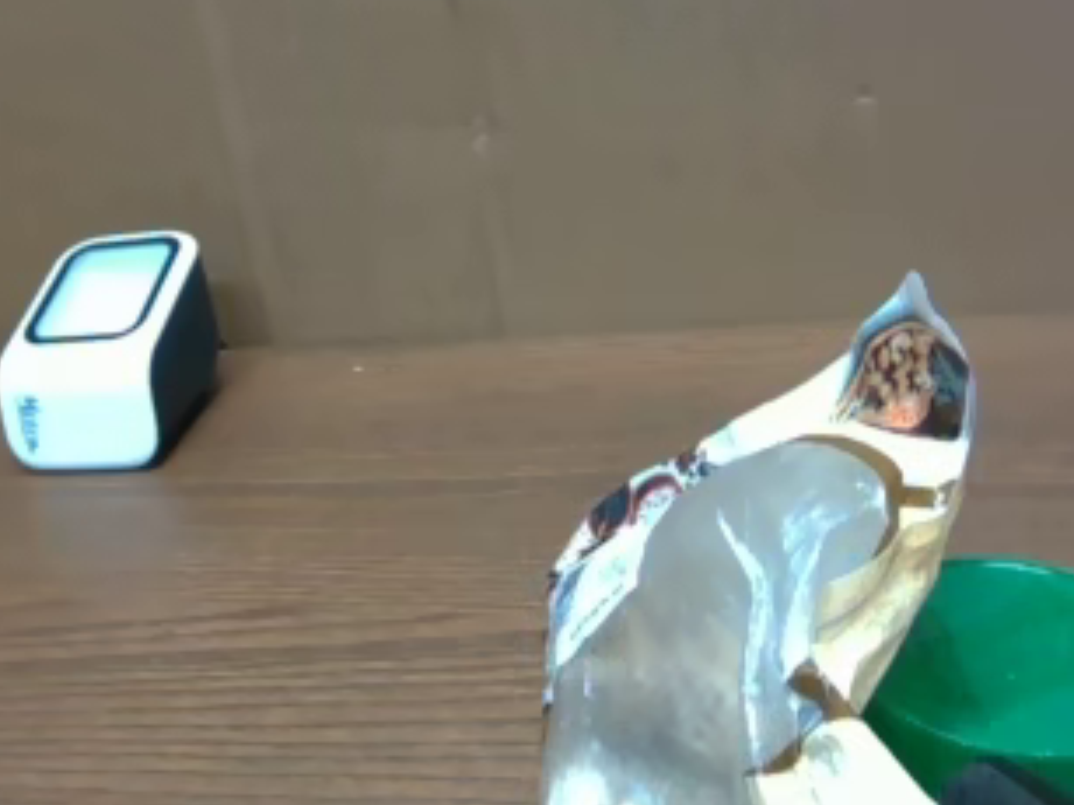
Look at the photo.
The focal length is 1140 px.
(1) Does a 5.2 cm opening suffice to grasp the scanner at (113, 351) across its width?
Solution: nope
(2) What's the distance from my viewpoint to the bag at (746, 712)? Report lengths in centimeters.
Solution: 19.9 cm
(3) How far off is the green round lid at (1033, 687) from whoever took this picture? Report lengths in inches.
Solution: 9.1 in
